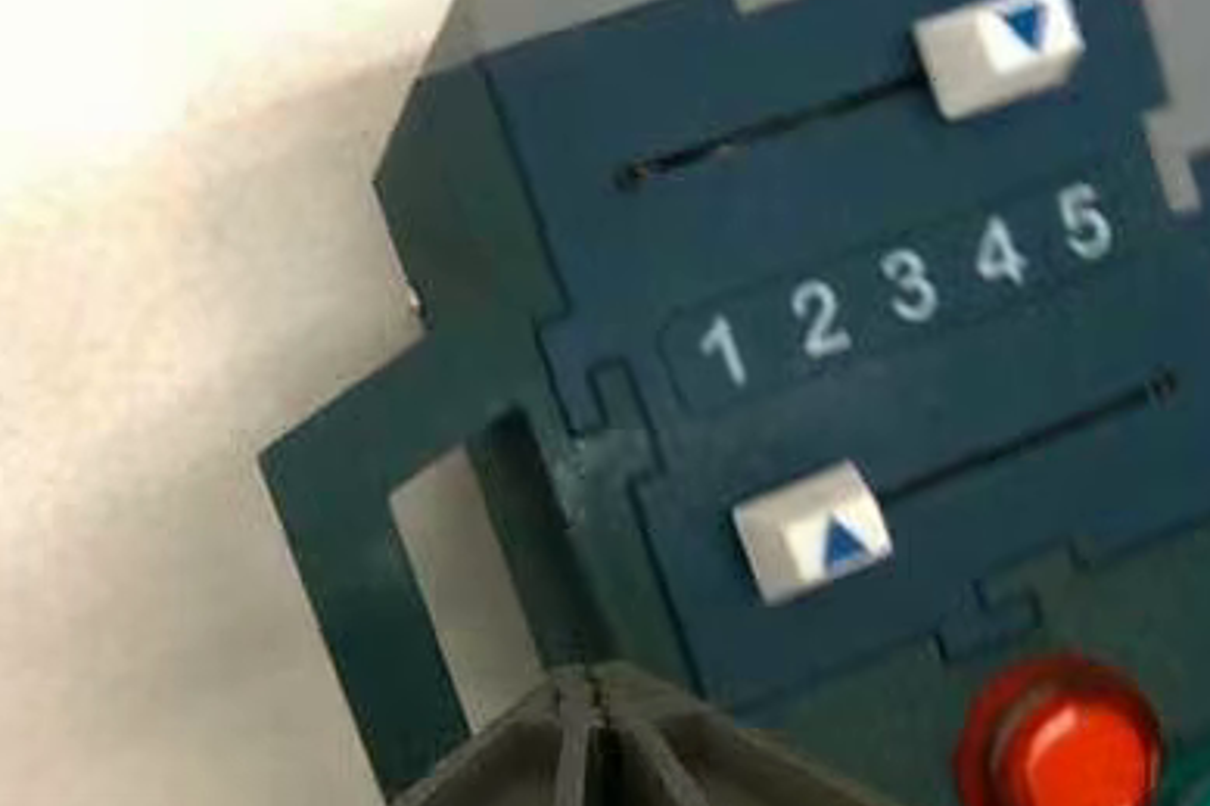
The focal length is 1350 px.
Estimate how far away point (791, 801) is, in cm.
9.9
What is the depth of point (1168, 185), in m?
0.206
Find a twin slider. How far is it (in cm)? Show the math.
Location: (996, 54)
Endpoints: (928, 74), (1078, 24)
Size in the image = sqrt((1078 - 928)^2 + (74 - 24)^2) = 158 px
Real size: about 2.1 cm
Depth = focal length * real size / size in the image = 1350 * 2.1 / 158 = 17.9 cm
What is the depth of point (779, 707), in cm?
19.8
